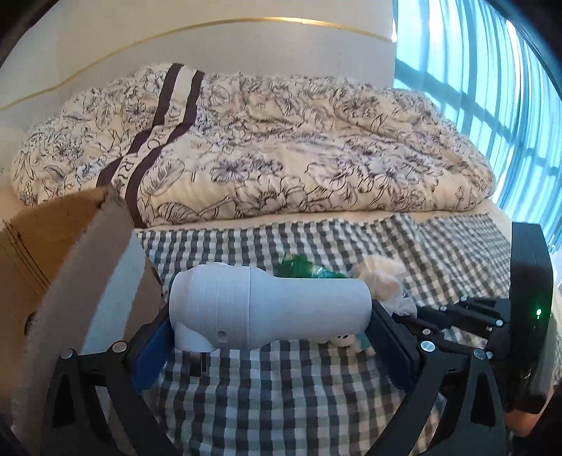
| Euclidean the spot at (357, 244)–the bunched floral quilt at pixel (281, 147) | 225 millimetres |
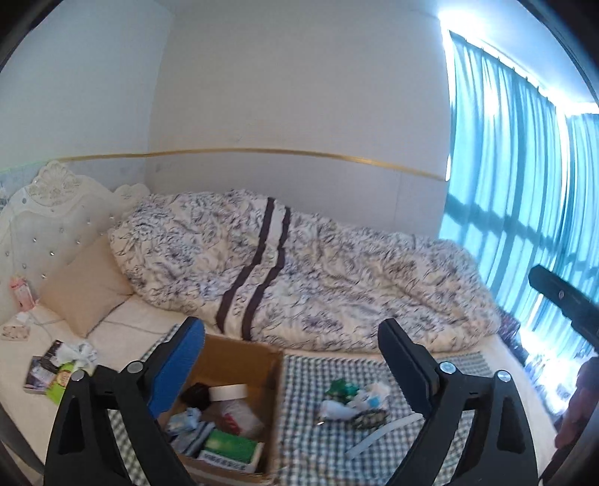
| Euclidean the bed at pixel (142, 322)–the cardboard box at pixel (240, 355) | 429 millimetres |
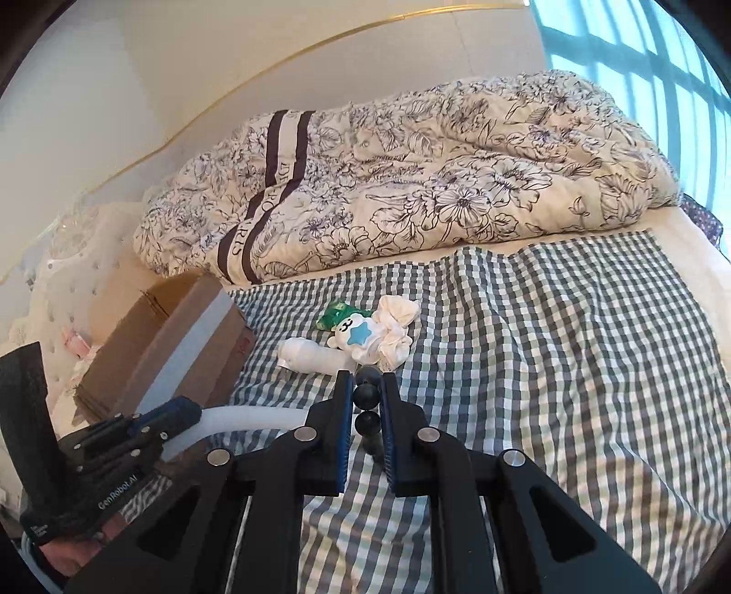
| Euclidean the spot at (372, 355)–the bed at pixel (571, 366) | 211 millimetres |
